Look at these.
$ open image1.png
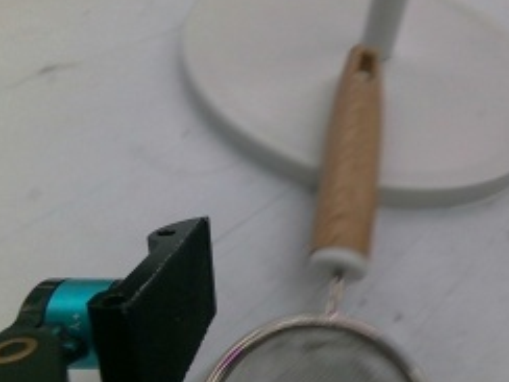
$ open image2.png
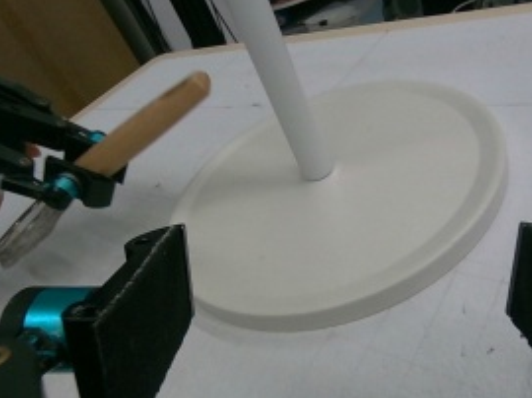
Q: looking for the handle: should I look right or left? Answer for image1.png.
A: right
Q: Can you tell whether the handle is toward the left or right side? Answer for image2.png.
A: left
